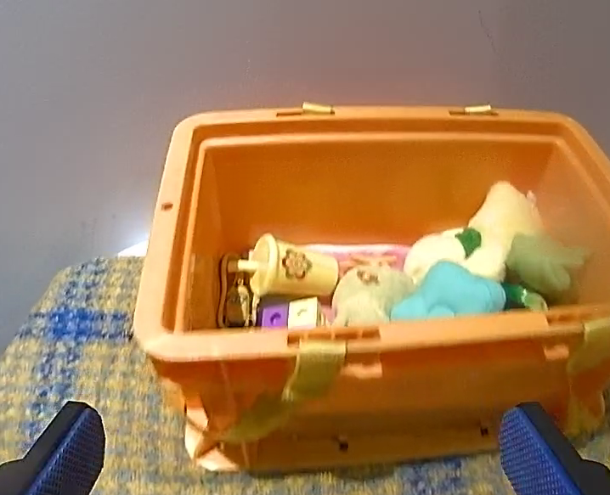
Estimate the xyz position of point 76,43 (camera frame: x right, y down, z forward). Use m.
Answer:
(-0.176, -0.158, 0.353)

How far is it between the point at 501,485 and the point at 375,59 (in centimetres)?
31.8

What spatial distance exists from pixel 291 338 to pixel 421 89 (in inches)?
10.20

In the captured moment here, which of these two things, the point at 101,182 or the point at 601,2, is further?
the point at 101,182

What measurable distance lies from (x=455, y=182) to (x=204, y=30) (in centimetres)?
22.0

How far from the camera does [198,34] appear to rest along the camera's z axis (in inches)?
14.55

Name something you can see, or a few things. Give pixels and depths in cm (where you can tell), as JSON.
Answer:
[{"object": "turquoise soft toy", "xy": [449, 293], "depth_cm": 30.2}, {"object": "bright orange plastic bin", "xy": [419, 376]}, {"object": "cream plush", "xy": [495, 232]}, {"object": "pale yellow toy cup", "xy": [296, 267], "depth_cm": 34.4}]

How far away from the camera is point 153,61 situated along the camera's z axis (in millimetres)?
379

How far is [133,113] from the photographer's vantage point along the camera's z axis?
0.41 metres

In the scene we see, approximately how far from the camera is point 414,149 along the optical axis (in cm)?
34.9

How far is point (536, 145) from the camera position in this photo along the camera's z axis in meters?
0.35

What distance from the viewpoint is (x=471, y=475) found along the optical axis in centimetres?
30.0

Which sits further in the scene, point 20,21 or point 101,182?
point 101,182

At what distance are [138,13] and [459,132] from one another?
0.815 feet

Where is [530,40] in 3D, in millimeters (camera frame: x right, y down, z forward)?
(176, -162, 357)

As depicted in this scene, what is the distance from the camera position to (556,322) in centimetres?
22.8

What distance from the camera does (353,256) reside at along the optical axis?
1.298 feet
